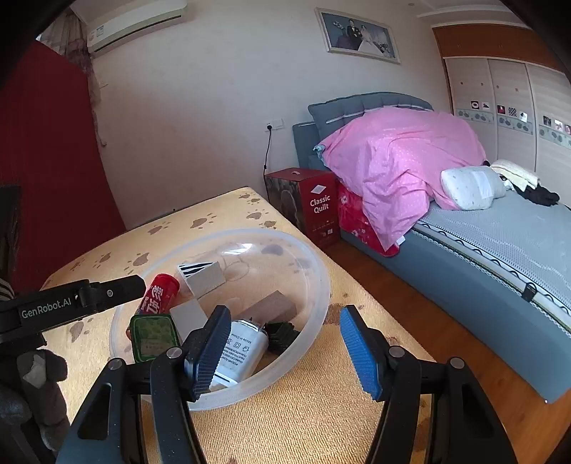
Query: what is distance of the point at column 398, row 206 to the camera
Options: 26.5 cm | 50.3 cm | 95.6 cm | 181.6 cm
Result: 95.6 cm
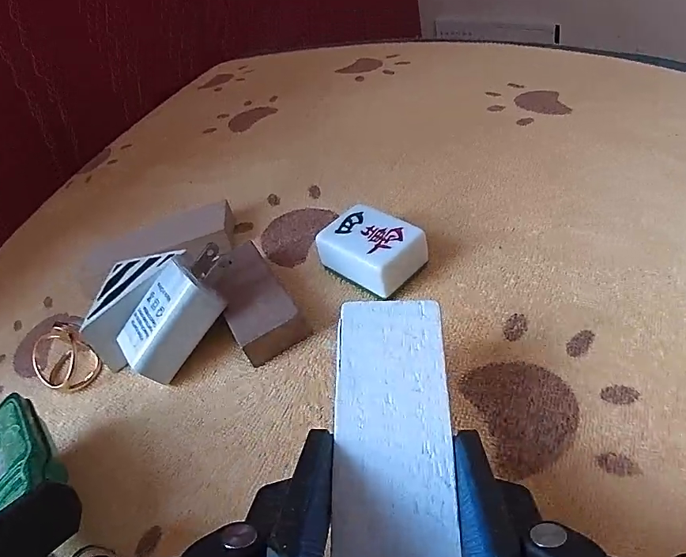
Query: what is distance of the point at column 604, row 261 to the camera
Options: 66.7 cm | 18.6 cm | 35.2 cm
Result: 18.6 cm
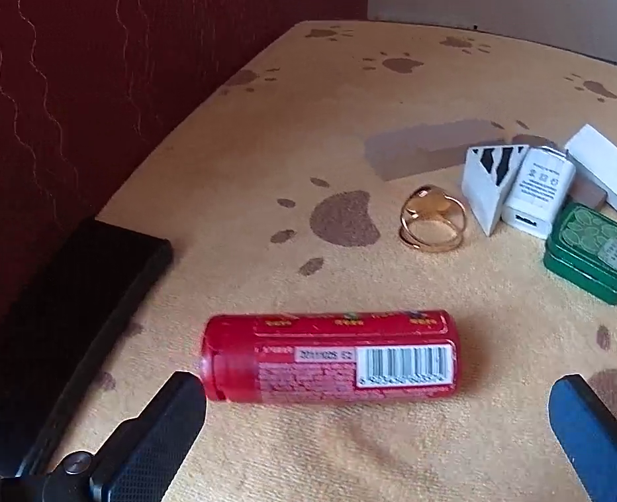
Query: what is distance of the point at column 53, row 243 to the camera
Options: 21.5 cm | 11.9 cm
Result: 21.5 cm
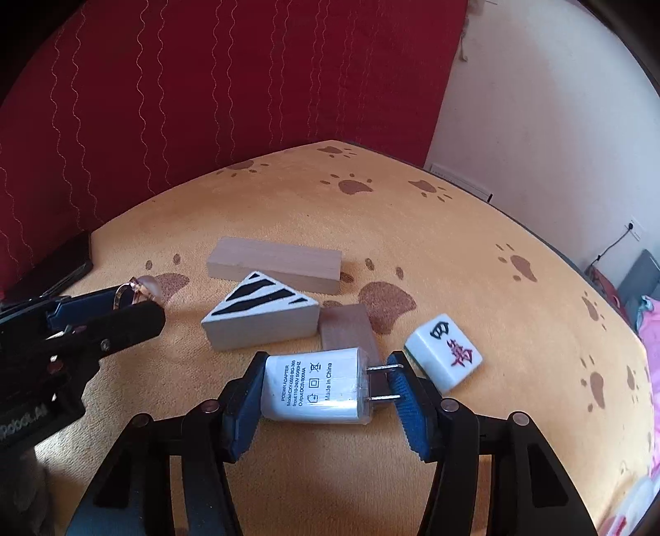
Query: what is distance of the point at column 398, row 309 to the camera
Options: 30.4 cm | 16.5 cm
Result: 16.5 cm
